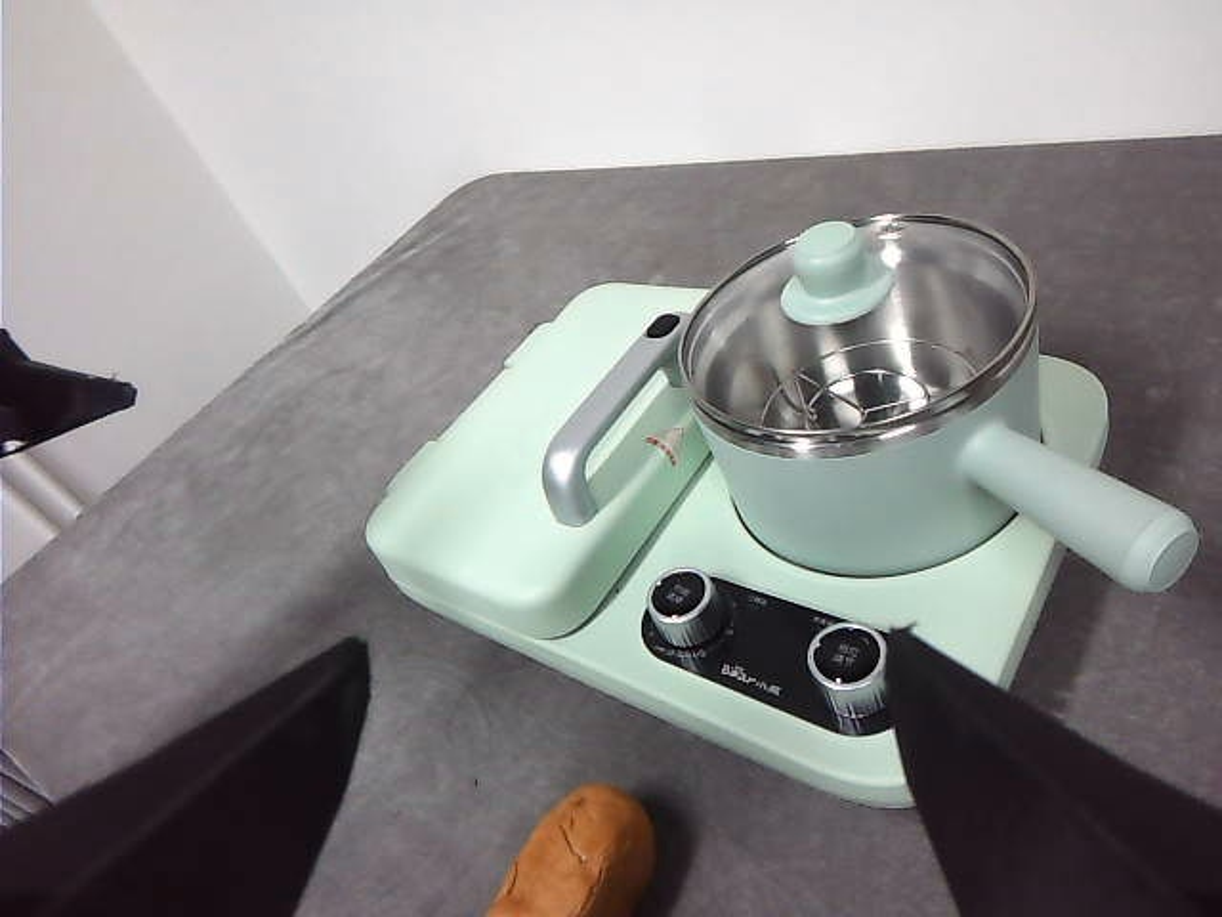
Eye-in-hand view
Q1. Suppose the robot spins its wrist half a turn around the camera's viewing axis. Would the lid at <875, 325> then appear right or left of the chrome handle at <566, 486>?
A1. Left.

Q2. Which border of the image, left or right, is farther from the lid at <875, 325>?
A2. Left.

